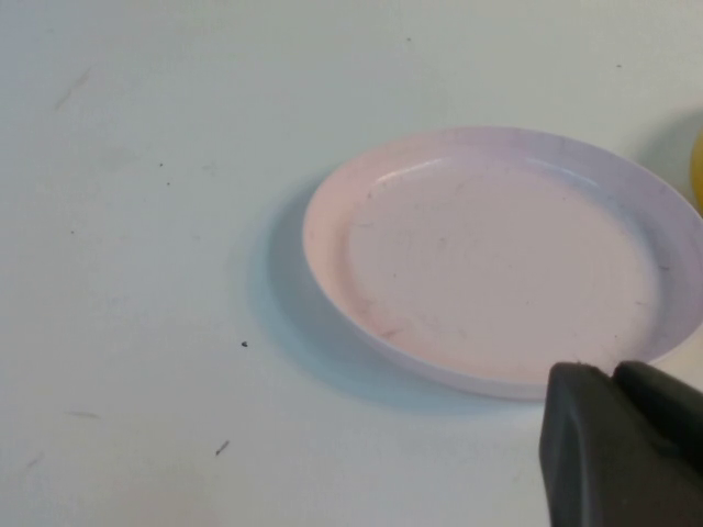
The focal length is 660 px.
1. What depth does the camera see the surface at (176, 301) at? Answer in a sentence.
Its depth is about 314 mm.
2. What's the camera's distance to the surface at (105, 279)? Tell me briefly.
328 mm, roughly.
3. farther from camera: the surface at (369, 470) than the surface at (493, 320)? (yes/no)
no
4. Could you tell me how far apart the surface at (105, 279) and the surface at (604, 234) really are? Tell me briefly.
Best guess: 247 mm.
